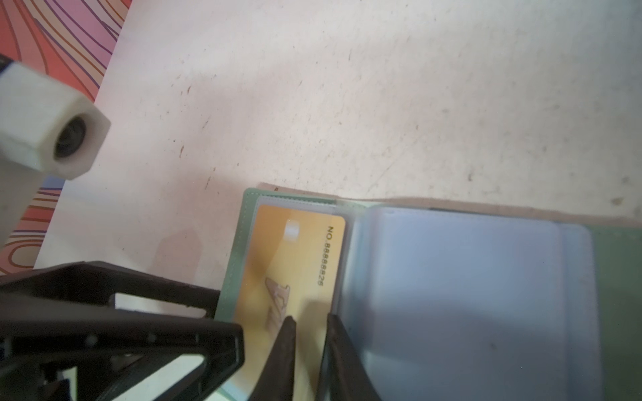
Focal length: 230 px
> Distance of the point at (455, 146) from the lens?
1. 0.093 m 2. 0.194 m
1
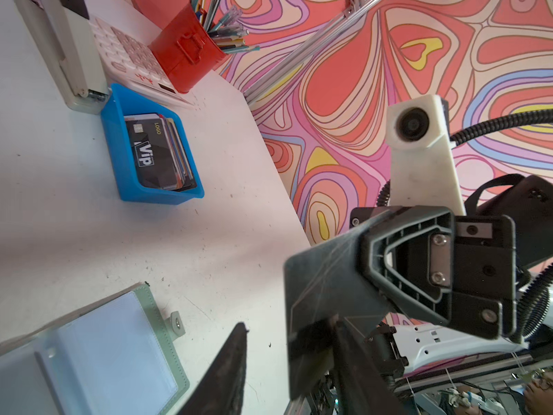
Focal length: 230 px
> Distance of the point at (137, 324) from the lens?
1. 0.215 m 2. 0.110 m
1
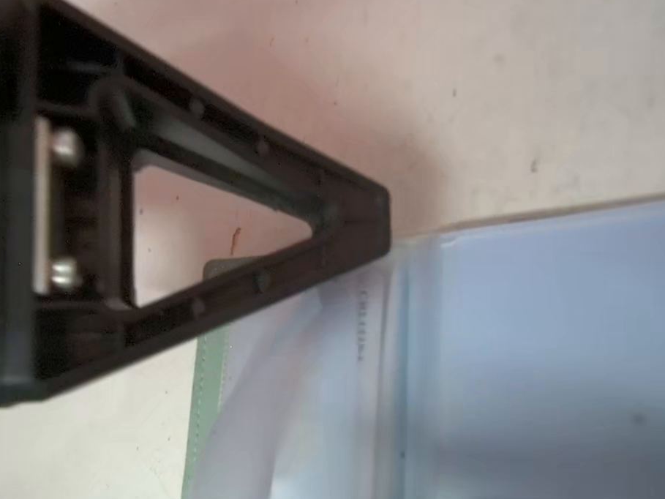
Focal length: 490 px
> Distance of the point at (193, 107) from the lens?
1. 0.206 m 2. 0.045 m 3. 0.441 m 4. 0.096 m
4
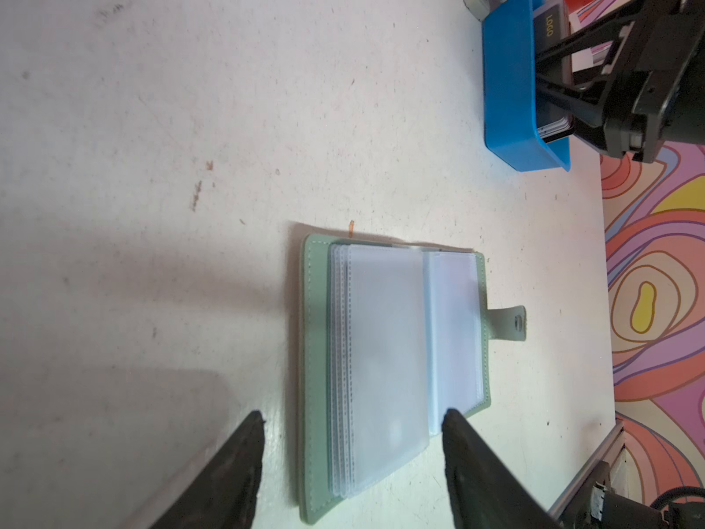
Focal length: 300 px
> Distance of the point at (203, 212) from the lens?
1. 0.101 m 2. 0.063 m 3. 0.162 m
1
